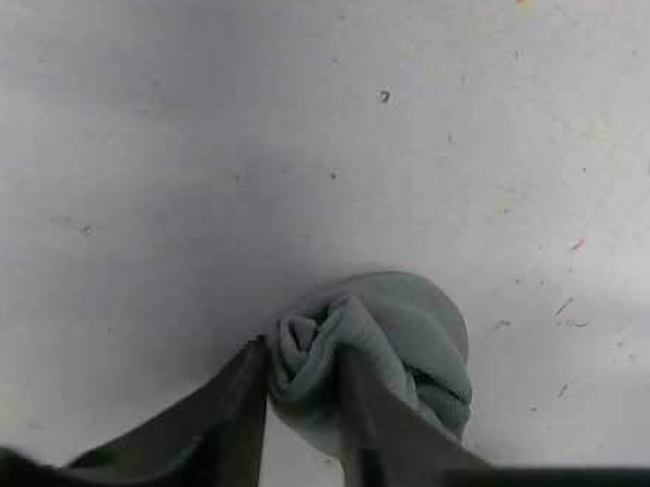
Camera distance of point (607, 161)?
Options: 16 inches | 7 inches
7 inches
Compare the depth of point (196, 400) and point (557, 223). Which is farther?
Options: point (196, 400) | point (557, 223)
point (557, 223)
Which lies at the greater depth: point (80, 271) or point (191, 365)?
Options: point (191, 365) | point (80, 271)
point (191, 365)
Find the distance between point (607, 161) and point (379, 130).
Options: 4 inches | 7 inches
4 inches
